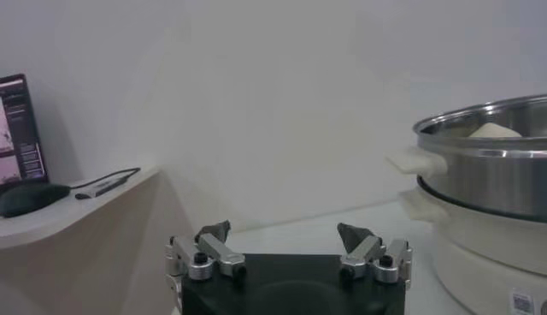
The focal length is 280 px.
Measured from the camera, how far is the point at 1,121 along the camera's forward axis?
61.2 cm

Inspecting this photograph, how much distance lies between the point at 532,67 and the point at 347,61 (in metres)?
0.39

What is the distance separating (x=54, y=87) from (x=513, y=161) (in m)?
0.86

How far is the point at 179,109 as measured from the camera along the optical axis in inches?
25.73

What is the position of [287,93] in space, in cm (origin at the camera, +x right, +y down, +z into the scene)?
(2.9, -14.6, 63.5)

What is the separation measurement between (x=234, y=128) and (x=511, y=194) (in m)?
0.52

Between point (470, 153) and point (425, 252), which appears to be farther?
point (425, 252)

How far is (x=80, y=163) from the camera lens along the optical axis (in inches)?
27.30

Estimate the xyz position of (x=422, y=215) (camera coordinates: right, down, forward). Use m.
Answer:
(0.176, 0.067, 0.333)

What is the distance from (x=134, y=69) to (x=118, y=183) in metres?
0.29

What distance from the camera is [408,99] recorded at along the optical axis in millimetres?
627

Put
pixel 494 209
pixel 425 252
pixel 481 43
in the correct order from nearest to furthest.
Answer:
pixel 494 209, pixel 425 252, pixel 481 43

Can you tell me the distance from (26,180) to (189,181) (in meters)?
0.35

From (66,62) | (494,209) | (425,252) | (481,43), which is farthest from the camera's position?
(66,62)

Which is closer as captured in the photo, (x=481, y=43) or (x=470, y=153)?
(x=470, y=153)

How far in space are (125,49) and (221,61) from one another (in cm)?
22.2

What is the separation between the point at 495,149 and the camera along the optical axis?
0.25 metres

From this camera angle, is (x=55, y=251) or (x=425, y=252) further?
(x=55, y=251)

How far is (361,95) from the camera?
0.63 metres

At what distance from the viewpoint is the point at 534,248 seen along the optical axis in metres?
0.25

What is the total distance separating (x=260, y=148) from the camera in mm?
664

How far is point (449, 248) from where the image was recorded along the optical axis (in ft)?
1.12

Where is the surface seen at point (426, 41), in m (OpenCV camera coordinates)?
(0.325, -0.251, 0.599)
